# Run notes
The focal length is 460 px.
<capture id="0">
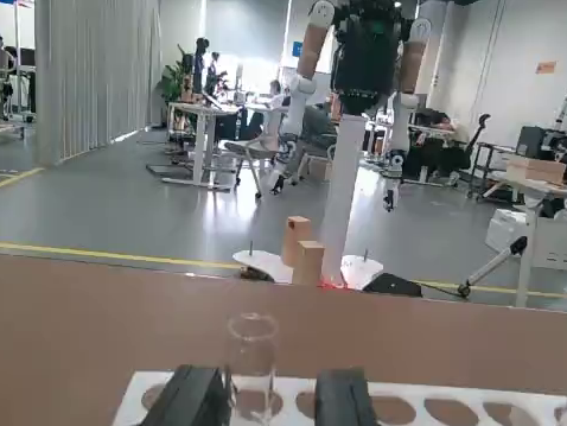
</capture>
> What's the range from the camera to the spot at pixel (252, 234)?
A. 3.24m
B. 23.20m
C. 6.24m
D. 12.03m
A
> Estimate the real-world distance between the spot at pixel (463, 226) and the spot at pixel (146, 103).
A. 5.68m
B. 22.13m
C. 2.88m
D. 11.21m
A
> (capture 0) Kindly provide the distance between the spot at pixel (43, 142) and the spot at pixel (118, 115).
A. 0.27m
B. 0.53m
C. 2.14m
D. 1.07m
C
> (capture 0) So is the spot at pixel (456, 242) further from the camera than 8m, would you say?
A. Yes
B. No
B
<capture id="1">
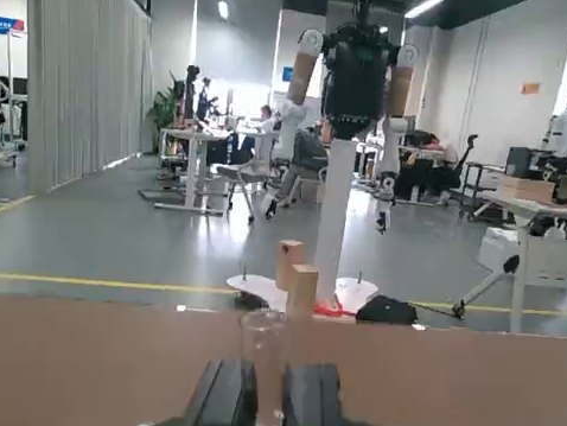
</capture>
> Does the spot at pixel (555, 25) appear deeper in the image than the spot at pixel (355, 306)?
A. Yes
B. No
A
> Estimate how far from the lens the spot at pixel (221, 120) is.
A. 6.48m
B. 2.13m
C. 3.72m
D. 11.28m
A
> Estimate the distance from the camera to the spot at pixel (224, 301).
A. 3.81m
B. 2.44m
B
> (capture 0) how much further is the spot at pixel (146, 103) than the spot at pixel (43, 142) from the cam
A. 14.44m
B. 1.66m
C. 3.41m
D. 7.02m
C
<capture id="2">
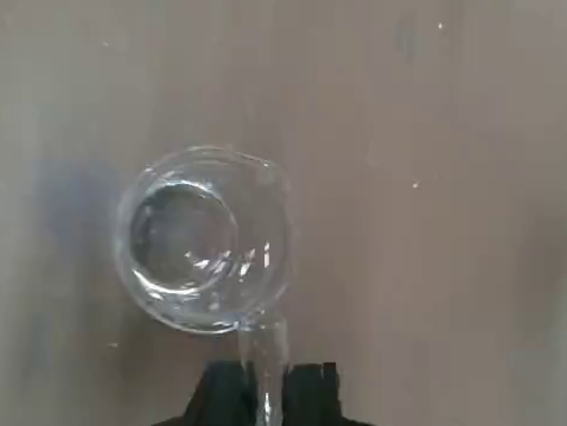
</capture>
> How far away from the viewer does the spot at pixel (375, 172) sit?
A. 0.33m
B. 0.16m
A
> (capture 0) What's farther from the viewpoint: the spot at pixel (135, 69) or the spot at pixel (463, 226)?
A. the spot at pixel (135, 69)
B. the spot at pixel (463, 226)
A
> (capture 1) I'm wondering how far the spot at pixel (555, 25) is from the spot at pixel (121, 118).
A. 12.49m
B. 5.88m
B
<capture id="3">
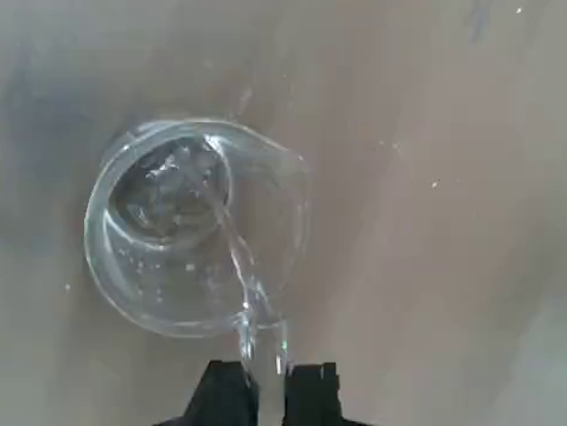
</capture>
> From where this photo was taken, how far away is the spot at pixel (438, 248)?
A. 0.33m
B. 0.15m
A
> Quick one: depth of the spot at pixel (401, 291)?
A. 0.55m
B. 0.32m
B
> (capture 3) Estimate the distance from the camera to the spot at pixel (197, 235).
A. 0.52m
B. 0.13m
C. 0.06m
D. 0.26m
D
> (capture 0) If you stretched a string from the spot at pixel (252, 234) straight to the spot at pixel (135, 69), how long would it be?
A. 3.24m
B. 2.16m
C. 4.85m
C
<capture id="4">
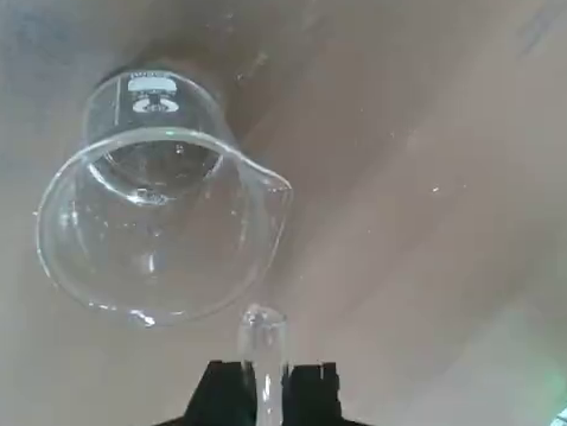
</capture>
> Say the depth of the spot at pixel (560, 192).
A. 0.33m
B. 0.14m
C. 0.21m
A
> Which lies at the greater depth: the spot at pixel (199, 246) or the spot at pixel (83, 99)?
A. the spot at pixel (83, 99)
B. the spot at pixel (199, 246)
B
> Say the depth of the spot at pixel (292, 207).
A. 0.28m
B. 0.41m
A
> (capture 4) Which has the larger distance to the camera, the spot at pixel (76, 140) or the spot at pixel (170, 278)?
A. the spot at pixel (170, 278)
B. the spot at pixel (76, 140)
A
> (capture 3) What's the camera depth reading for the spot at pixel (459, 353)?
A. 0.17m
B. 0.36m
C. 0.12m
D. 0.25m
B
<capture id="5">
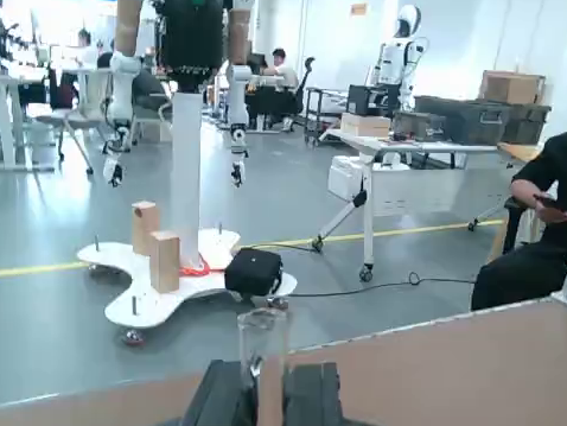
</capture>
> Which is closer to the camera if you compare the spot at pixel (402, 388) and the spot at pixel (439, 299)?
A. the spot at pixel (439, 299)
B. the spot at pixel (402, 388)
B
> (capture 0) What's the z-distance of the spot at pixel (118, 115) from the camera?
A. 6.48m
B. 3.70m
A
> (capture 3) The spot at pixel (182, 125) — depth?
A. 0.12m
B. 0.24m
B
